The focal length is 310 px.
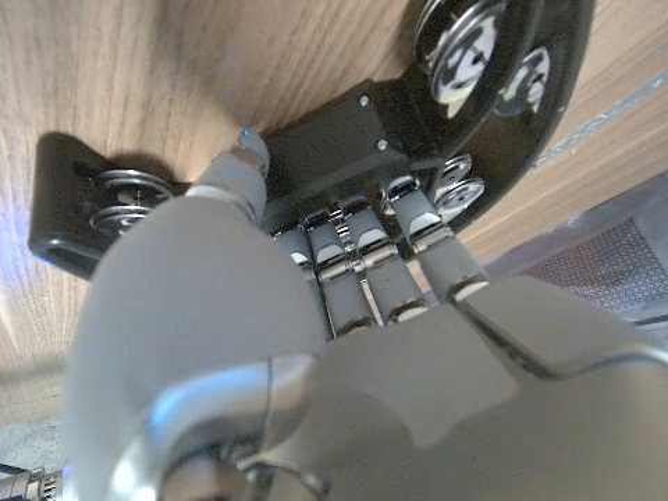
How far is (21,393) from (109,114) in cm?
51.7

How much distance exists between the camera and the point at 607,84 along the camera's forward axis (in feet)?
0.70

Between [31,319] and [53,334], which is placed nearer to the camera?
[31,319]

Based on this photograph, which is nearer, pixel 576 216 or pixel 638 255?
pixel 638 255

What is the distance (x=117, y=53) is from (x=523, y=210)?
408 millimetres

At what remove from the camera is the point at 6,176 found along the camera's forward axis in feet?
0.42

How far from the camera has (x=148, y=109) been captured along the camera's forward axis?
0.12 meters

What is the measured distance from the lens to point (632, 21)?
0.17 m

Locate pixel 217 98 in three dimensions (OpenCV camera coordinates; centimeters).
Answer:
(-5.0, -6.0, 13.1)

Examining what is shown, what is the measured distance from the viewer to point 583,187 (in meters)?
0.38

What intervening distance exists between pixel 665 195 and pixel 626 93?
0.26 metres

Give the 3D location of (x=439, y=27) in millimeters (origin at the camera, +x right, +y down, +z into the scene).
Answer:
(39, -77, 121)

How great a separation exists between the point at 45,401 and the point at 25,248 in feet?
1.65

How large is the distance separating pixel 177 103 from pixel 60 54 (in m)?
0.04

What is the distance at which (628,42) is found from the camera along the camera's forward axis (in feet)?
0.61

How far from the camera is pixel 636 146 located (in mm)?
320

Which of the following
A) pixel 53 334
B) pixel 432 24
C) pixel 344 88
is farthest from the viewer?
pixel 53 334

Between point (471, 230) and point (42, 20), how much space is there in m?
0.39

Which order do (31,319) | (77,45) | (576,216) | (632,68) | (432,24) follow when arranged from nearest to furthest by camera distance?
1. (77,45)
2. (432,24)
3. (632,68)
4. (31,319)
5. (576,216)

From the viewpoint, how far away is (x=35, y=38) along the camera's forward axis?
3.65 inches

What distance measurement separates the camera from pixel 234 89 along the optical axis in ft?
0.43

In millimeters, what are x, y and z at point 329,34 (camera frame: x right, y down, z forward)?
(-2, -78, 124)

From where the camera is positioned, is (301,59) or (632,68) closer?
(301,59)
